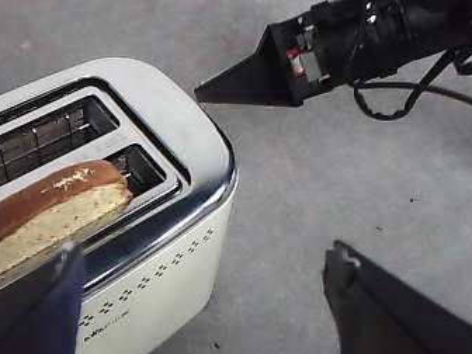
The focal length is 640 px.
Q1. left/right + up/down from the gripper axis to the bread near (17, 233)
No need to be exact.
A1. left by 0.09 metres, down by 0.08 metres

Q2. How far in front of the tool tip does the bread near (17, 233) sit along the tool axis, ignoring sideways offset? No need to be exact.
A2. approximately 0.17 metres

